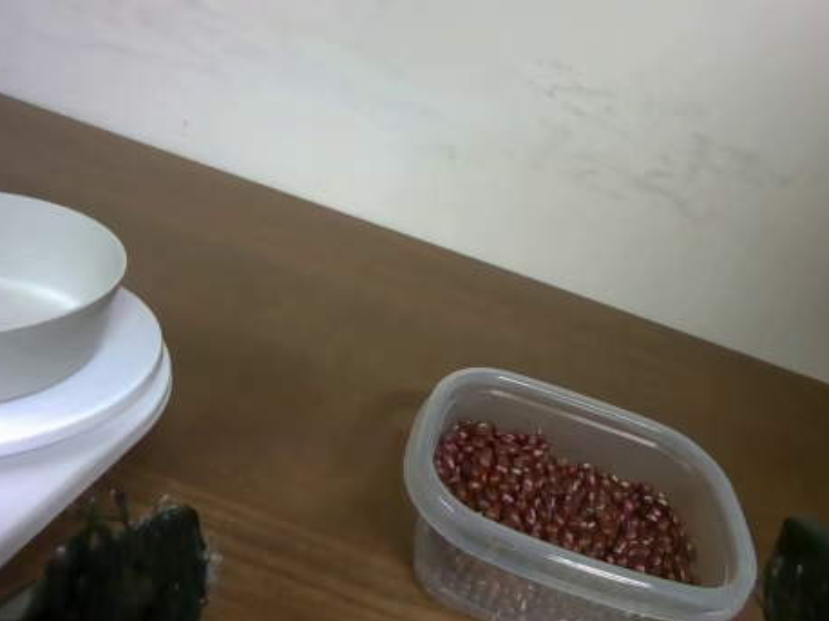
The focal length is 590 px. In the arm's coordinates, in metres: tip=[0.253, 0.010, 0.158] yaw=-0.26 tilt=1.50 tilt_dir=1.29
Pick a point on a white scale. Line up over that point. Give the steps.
White scale: at (19, 453)
Spot straight below the gripper: below the picture
Error right in the picture ≈ -0.162 m
Error up in the picture ≈ 0.117 m
Picture right, in the arm's axes = (cos(yaw), sin(yaw)) = (cos(-0.26), sin(-0.26)) = (0.966, -0.257)
Picture up, in the arm's axes = (-sin(yaw), cos(yaw)) = (0.257, 0.966)
Move = error right · picture right + error up · picture up = -0.162 · (0.966, -0.257) + 0.117 · (0.257, 0.966) = (-0.126, 0.155) m
Goal = tip + move = (0.253, 0.010) + (-0.126, 0.155) = (0.127, 0.165) m
Distance to move = √((-0.126)² + 0.155²) = 0.200 m
Lined up before the move (within 0.02 m)? 0.200 ≥ 0.02, so no
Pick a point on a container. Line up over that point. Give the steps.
Container: at (565, 598)
Spot straight below the gripper: below the picture
Error right in the picture ≈ 0.070 m
Error up in the picture ≈ 0.093 m
Picture right, in the arm's axes = (cos(yaw), sin(yaw)) = (cos(-0.26), sin(-0.26)) = (0.966, -0.257)
Picture up, in the arm's axes = (-sin(yaw), cos(yaw)) = (0.257, 0.966)
Move = error right · picture right + error up · picture up = 0.070 · (0.966, -0.257) + 0.093 · (0.257, 0.966) = (0.092, 0.072) m
Goal = tip + move = (0.253, 0.010) + (0.092, 0.072) = (0.345, 0.082) m
Distance to move = √(0.092² + 0.072²) = 0.117 m
Lined up before the move (within 0.02 m)? 0.117 ≥ 0.02, so no
